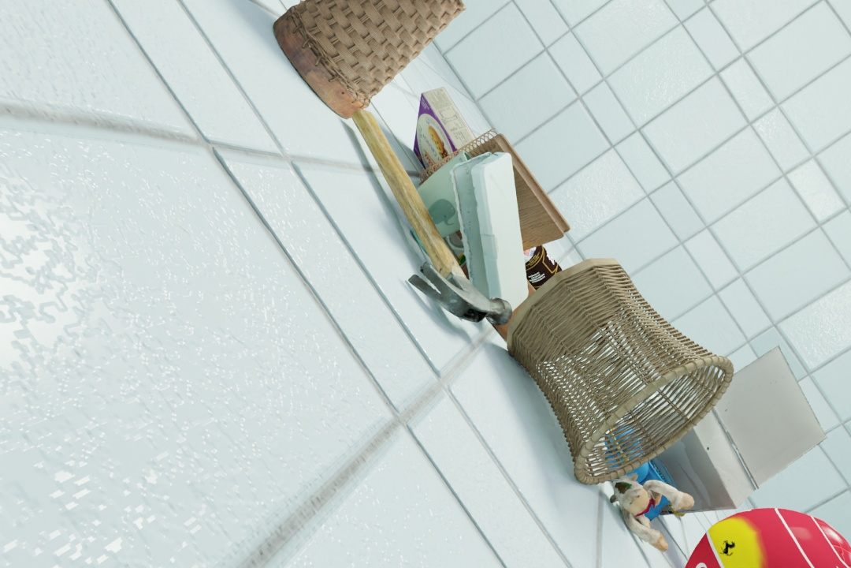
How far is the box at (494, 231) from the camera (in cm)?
88.2
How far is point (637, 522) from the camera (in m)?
0.905
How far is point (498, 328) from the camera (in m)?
0.963
